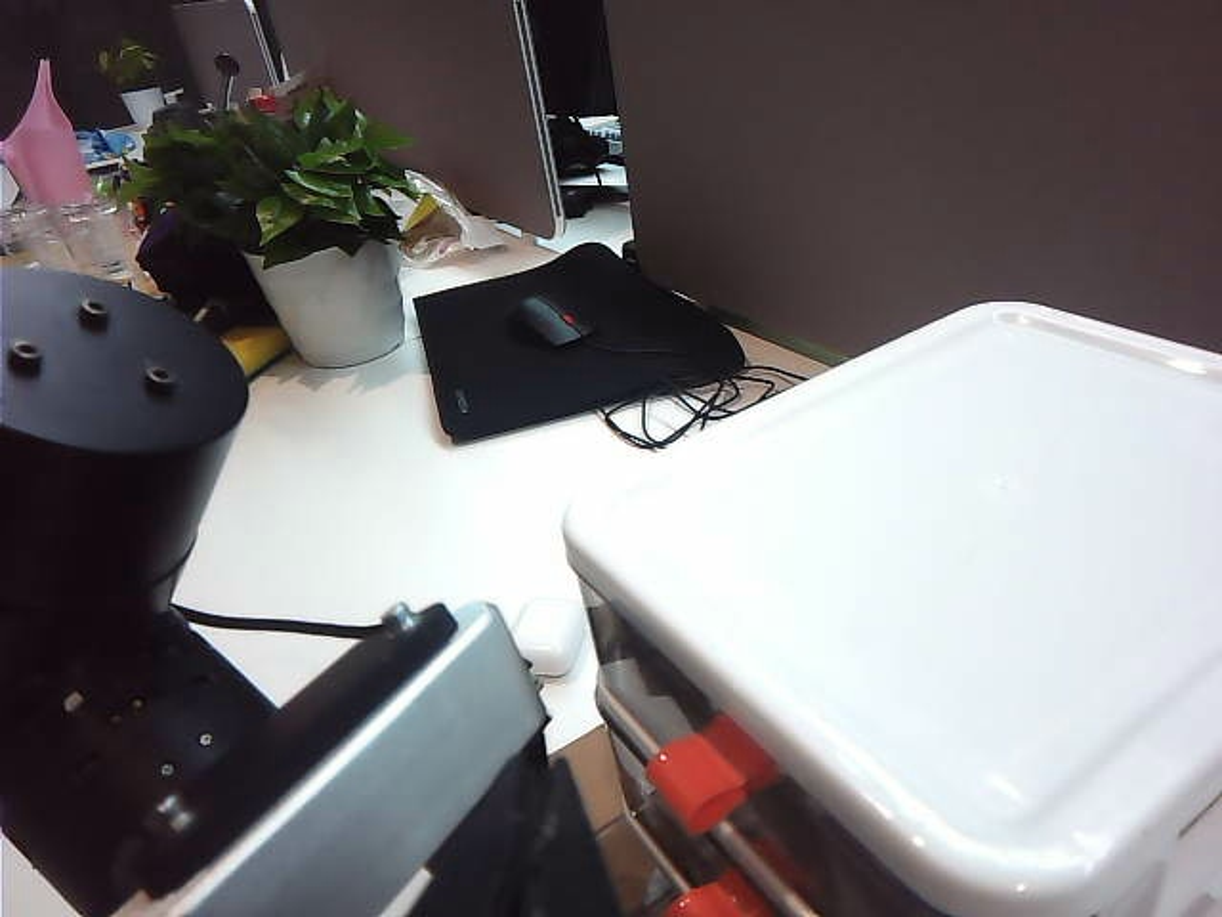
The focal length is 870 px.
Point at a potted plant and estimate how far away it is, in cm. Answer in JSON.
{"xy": [294, 190], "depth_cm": 80.0}
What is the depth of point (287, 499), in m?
0.73
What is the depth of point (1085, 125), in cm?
51.1
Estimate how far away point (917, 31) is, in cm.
58.0
